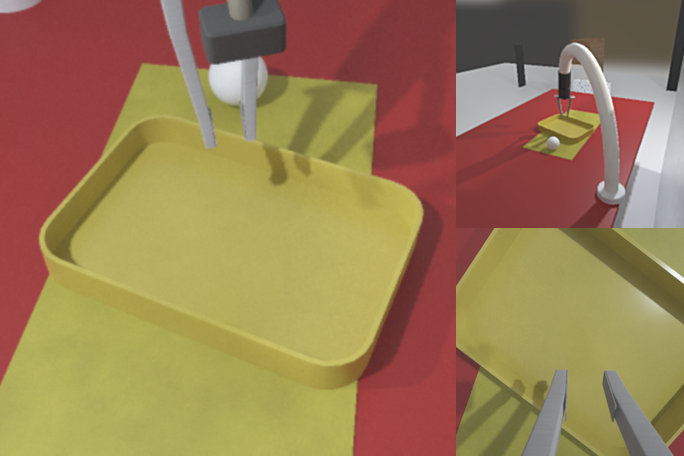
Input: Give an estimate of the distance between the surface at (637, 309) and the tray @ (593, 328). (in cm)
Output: Approximately 5.4 centimeters
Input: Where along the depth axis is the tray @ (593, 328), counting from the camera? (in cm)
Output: Approximately 18.4 centimeters
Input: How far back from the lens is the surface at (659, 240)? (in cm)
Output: Approximately 17.6 centimeters
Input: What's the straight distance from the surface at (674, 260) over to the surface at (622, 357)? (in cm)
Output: Approximately 12.2 centimeters
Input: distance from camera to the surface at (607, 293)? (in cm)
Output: Approximately 18.0 centimeters
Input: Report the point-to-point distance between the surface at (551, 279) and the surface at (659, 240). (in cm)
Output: Approximately 12.7 centimeters
